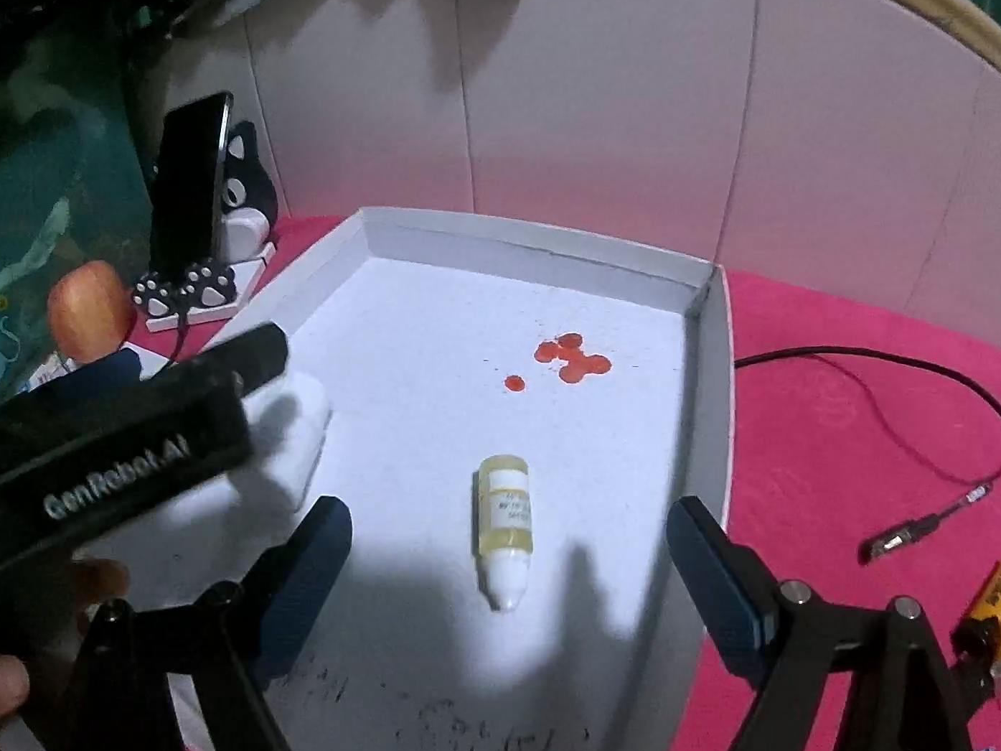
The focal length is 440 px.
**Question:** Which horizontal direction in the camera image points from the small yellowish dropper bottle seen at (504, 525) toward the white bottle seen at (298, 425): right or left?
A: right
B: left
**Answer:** B: left

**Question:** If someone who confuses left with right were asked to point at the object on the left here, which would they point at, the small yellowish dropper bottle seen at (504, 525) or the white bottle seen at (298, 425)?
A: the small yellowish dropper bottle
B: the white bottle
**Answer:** A: the small yellowish dropper bottle

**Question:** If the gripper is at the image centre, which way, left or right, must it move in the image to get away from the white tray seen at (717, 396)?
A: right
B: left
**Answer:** B: left

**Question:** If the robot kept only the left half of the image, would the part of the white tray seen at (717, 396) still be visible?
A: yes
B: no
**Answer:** B: no

